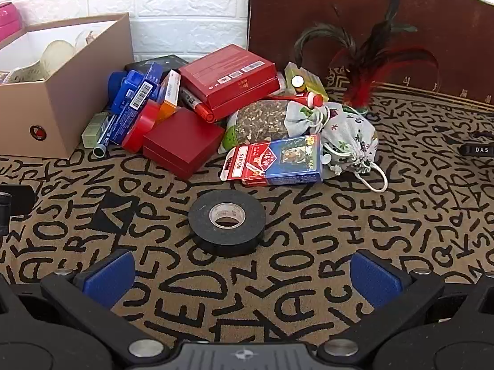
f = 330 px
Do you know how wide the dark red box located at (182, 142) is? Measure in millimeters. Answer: About 78 millimeters.
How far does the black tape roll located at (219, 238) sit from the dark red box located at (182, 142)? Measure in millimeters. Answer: About 139 millimeters.
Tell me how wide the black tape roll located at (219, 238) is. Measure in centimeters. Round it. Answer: About 8 centimeters.
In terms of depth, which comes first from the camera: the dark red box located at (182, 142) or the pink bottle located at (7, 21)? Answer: The dark red box.
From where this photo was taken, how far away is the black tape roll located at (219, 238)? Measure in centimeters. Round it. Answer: About 31 centimeters.
